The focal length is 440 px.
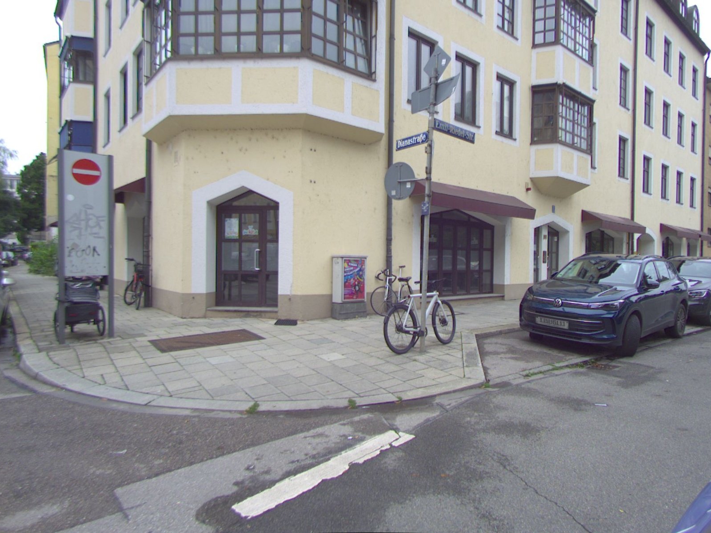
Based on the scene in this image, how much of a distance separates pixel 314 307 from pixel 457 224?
5663 millimetres

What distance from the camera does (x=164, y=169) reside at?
10488 millimetres

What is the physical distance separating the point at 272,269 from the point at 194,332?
2.32 m

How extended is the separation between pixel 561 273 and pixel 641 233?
1606 centimetres

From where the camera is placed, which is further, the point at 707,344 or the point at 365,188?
the point at 365,188

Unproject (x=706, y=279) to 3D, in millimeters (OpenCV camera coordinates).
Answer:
(8513, 295, 10389)

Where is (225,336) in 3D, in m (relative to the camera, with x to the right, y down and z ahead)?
(-2.19, 1.14, 7.56)

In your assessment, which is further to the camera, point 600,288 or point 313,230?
point 313,230

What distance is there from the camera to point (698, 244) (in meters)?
27.9

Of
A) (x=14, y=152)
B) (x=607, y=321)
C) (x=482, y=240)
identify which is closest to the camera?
(x=607, y=321)

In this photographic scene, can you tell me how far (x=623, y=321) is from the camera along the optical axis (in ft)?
22.4

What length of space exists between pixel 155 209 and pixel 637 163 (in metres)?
20.9

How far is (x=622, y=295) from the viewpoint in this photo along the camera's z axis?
6.98m

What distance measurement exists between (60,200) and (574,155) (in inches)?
584

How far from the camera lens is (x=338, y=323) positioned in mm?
8862

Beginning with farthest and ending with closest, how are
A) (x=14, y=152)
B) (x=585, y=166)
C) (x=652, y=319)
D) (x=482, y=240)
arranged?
1. (x=14, y=152)
2. (x=585, y=166)
3. (x=482, y=240)
4. (x=652, y=319)

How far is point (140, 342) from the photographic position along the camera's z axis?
23.1ft

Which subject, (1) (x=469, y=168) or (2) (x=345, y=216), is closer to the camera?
(2) (x=345, y=216)

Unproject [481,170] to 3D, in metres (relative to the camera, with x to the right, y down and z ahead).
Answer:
(3.77, -2.75, 12.98)

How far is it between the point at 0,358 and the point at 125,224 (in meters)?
7.48

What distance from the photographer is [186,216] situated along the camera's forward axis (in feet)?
30.8

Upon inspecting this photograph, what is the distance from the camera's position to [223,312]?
9364mm

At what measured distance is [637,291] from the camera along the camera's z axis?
7301 mm
